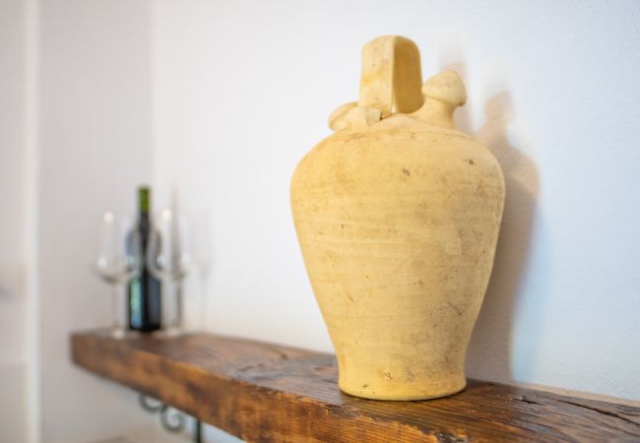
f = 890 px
the vase handle depth value:
1.09 meters
the wine glass at pixel (170, 260) distance to camera:
1.76 meters
less depth (the wine bottle at pixel (146, 280) vs the ceramic jug):
the ceramic jug
the vase handle at pixel (391, 76) to the spot at (475, 368) straight line:
0.41 meters
